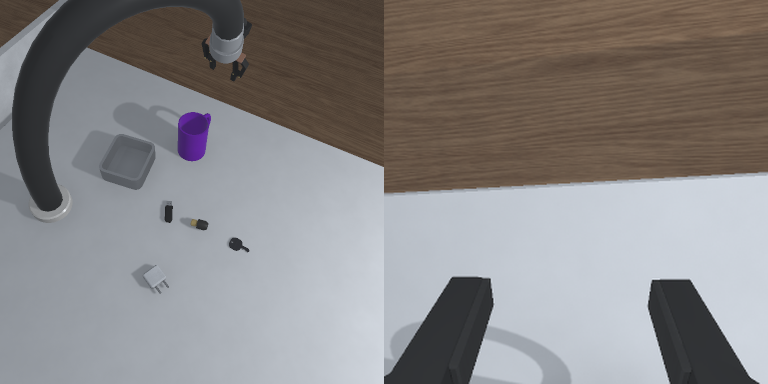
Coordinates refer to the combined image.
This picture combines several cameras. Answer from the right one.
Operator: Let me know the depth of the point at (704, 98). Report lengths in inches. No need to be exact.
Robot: ~41 inches
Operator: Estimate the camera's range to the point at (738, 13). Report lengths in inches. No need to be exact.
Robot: ~41 inches
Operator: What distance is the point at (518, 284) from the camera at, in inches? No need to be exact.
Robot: ~9 inches
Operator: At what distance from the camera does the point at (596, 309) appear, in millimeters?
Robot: ~221 millimeters
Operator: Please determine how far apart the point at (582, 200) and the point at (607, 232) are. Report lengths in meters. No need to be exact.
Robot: ~0.03 meters
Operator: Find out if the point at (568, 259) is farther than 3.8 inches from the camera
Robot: yep
